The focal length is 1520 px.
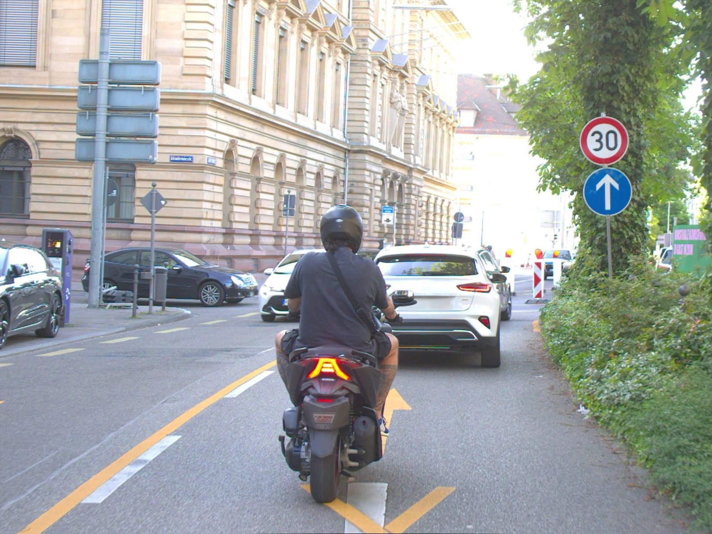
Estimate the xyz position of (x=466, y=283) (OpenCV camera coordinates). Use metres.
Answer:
(1.28, 0.19, 17.64)

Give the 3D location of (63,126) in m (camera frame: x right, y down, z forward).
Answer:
(-8.93, -4.26, 46.58)

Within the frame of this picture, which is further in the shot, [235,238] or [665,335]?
[235,238]

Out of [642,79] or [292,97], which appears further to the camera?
[292,97]

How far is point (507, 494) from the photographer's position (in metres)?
9.38

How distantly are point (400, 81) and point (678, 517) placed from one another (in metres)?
66.8

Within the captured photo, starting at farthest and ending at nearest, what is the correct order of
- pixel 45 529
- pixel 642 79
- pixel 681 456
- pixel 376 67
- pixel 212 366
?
1. pixel 376 67
2. pixel 642 79
3. pixel 212 366
4. pixel 681 456
5. pixel 45 529

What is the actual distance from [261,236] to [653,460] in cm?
4167

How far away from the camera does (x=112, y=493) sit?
30.1 ft

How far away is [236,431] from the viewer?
12.2 metres

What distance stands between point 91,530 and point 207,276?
1138 inches

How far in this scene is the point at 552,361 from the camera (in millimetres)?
19438

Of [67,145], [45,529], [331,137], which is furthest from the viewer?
[331,137]

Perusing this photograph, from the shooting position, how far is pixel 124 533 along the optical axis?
8.02 m

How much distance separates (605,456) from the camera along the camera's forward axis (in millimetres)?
11047

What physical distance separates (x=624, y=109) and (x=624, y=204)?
6.56ft

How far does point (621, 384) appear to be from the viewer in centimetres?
1221

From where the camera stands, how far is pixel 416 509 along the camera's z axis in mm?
8708

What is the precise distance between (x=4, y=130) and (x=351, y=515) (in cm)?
4016

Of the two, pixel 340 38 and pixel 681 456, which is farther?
pixel 340 38

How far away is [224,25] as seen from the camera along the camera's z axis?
46276mm

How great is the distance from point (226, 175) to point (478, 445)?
117 ft

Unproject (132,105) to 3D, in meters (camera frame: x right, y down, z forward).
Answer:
(-4.81, -3.46, 32.85)
